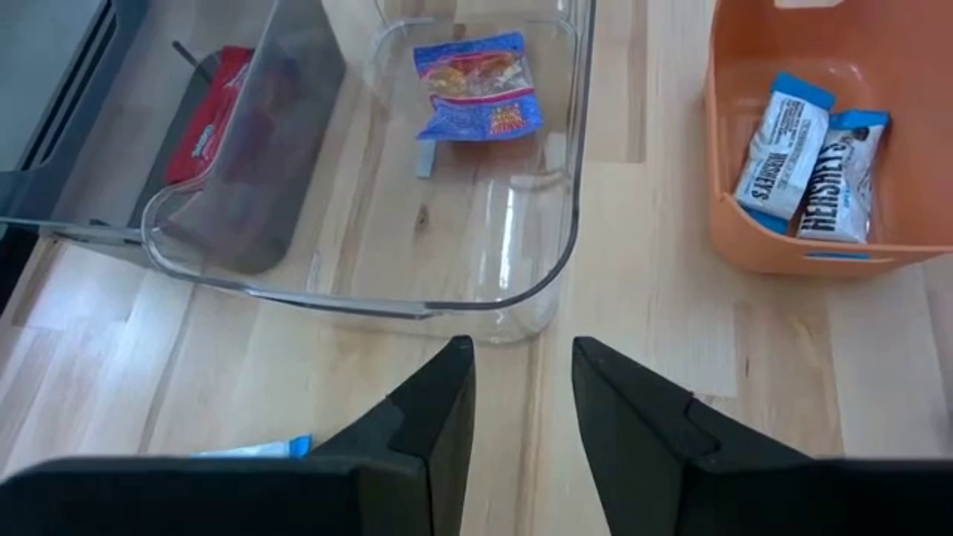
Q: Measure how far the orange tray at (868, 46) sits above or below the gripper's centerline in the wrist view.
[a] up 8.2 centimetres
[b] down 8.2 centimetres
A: [a] up 8.2 centimetres
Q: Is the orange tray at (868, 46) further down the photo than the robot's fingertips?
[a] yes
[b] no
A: [b] no
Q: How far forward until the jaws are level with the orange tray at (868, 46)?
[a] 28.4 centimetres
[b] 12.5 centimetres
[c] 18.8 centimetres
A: [c] 18.8 centimetres
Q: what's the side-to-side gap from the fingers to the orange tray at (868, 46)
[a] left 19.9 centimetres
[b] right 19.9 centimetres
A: [b] right 19.9 centimetres
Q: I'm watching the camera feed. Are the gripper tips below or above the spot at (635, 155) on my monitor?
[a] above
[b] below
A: [b] below
